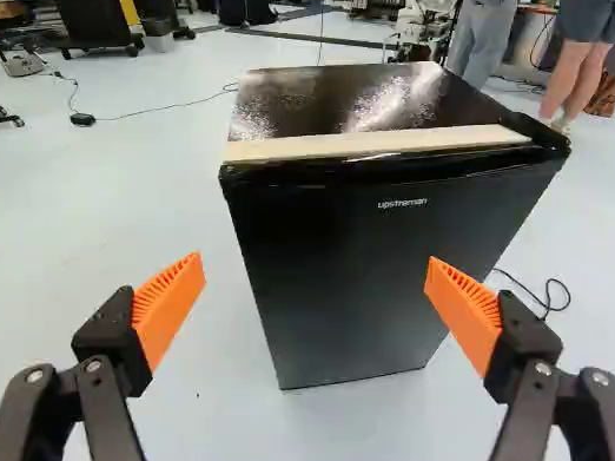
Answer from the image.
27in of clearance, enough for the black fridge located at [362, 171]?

yes

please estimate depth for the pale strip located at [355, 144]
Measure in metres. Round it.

0.39m

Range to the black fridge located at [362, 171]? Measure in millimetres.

365mm

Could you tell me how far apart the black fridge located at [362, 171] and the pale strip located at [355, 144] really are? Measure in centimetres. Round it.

5cm

